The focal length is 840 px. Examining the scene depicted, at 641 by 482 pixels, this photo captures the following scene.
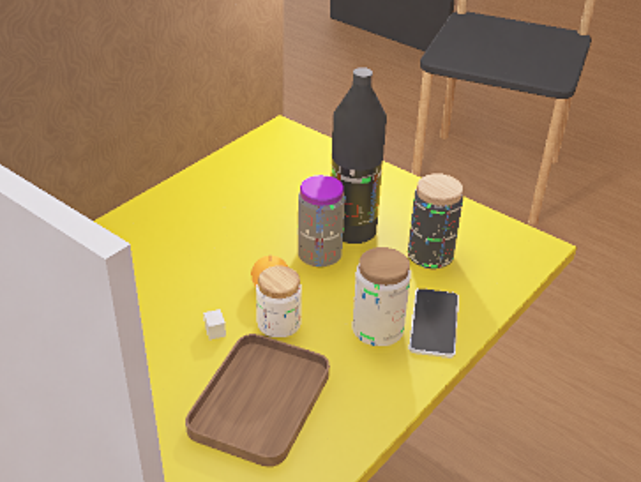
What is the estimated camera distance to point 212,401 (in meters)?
1.183

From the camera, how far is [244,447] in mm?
1121

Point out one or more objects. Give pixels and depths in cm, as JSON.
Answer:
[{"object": "bottle", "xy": [359, 156], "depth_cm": 136.6}, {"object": "tray", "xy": [258, 399], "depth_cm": 118.8}, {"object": "jar", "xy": [320, 221], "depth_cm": 135.9}]

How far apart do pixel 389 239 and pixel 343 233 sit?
0.086 meters

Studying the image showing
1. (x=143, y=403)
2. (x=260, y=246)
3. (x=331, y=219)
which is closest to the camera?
(x=143, y=403)

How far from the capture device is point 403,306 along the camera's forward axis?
124.3cm

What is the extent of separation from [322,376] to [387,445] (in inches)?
5.47

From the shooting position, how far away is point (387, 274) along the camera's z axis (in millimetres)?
1201

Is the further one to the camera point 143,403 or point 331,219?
point 331,219

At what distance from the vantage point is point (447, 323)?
1.314 m

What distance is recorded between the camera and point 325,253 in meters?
1.401

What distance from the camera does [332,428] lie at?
1155 millimetres

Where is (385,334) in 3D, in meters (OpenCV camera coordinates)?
(0.098, 0.141, 1.259)

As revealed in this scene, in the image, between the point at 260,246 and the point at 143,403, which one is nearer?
the point at 143,403

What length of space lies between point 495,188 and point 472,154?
0.205 metres

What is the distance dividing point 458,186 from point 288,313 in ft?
1.162

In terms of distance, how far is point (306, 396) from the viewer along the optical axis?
1195 mm

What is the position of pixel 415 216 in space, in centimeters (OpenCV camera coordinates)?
(15.7, -4.1, 138.3)
